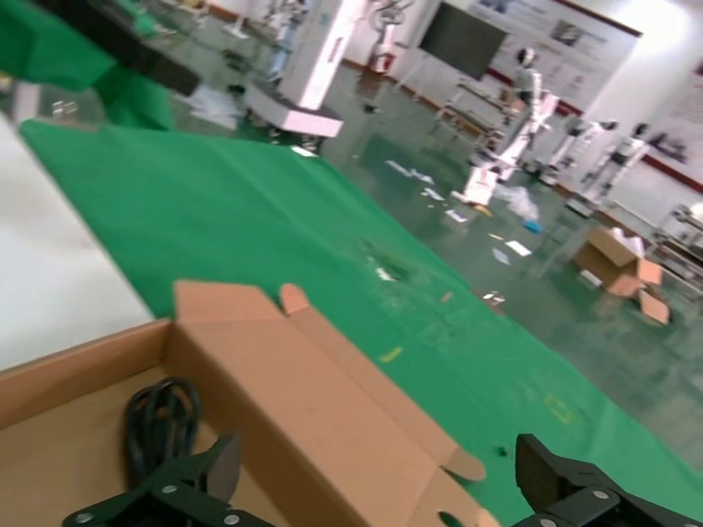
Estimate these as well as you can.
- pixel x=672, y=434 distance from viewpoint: 2.60 m
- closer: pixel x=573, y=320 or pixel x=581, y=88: pixel x=573, y=320
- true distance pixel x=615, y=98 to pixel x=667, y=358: 4.27 m
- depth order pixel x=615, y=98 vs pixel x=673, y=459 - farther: pixel x=615, y=98
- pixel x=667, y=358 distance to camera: 3.49 m
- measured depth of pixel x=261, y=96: 3.05 m
